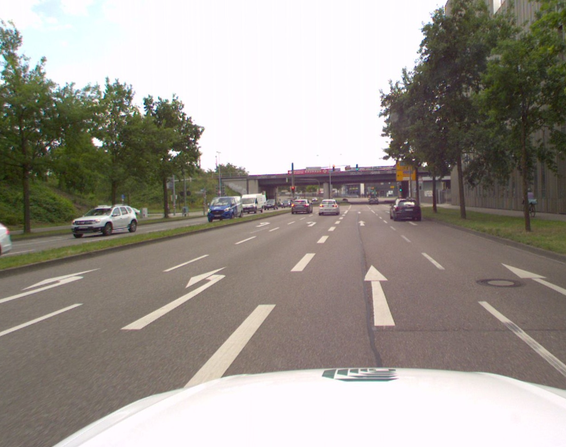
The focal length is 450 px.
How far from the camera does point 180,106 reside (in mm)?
47511

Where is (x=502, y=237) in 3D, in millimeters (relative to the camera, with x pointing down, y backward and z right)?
(496, -14164, 7404)

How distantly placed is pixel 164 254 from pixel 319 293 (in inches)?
287

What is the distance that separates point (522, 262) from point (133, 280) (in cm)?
829

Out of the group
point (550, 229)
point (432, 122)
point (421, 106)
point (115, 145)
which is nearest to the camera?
point (550, 229)

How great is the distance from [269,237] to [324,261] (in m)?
7.29

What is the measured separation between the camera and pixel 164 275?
31.8 ft

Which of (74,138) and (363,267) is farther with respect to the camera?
(74,138)

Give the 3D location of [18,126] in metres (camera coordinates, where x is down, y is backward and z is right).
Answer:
(-5.54, -28.32, -14.77)

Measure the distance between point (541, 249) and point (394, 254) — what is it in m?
3.80

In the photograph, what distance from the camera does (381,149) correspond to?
1697 inches

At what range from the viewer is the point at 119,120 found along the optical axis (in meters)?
36.6

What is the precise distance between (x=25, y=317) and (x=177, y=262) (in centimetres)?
509

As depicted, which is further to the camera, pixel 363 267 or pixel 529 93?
pixel 529 93

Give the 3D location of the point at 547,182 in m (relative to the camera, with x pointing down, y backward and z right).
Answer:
(-2.73, -28.09, 18.04)

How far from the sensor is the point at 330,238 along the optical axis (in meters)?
17.1

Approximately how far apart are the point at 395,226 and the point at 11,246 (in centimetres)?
1655

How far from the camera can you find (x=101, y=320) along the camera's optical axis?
20.9 feet

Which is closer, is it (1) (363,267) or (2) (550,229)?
(1) (363,267)

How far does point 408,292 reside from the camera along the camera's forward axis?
705cm

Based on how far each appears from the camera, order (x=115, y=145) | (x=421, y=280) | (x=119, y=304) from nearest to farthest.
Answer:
(x=119, y=304) → (x=421, y=280) → (x=115, y=145)

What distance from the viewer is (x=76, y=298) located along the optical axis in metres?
7.79

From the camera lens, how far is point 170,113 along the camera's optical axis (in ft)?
153
